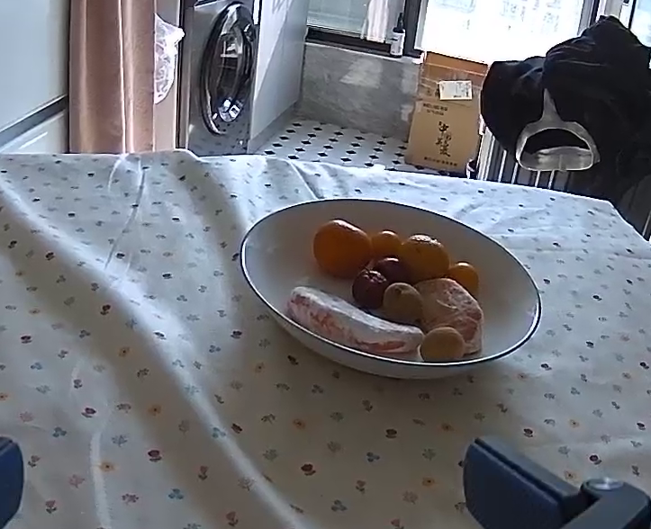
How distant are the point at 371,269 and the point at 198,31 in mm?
1513

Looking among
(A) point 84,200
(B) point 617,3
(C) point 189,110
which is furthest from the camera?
(B) point 617,3

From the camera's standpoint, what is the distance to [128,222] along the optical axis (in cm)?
53.7

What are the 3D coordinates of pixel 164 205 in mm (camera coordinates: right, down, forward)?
(-140, -52, 571)

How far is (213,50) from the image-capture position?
191.2 centimetres

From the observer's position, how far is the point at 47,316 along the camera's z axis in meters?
0.414

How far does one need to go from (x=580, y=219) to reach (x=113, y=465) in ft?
1.796

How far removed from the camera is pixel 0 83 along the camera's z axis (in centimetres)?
105.0

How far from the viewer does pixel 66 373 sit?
1.208 ft

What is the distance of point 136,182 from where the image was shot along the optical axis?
0.608 metres

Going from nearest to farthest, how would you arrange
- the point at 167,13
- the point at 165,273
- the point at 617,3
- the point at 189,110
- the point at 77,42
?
the point at 165,273 < the point at 77,42 < the point at 167,13 < the point at 189,110 < the point at 617,3

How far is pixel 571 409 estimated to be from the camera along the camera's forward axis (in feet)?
1.345

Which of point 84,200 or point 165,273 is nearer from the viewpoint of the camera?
point 165,273

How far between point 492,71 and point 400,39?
1.623 m

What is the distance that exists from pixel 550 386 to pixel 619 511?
0.365 metres

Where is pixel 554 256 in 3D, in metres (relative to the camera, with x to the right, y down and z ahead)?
(0.212, -0.008, 0.593)

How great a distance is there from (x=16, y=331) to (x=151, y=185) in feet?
0.797

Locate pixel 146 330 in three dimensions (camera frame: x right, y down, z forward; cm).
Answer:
(-10.9, 4.0, 39.8)

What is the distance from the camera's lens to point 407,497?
1.086 ft

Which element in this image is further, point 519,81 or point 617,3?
point 617,3

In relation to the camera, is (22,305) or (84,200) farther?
(84,200)

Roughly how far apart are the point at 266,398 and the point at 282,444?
37mm

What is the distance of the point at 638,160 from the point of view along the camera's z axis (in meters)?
1.283
